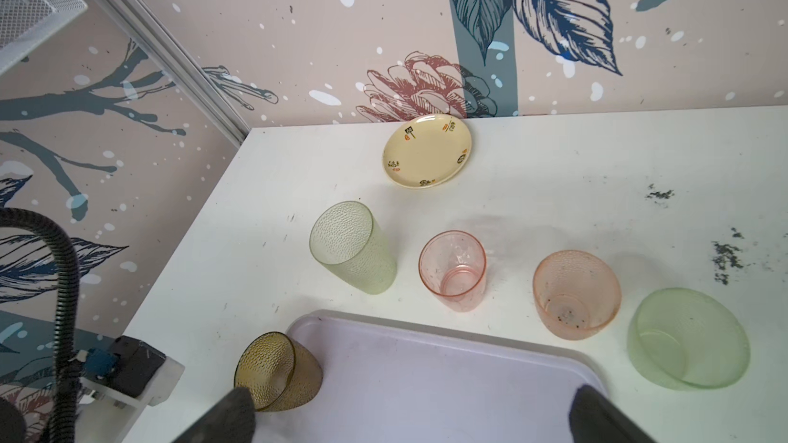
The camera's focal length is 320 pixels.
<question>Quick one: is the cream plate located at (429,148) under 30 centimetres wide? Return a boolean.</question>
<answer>True</answer>
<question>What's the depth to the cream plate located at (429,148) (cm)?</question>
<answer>54.7</answer>
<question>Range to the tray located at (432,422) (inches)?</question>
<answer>13.4</answer>
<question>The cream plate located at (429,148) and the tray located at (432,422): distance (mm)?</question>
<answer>376</answer>
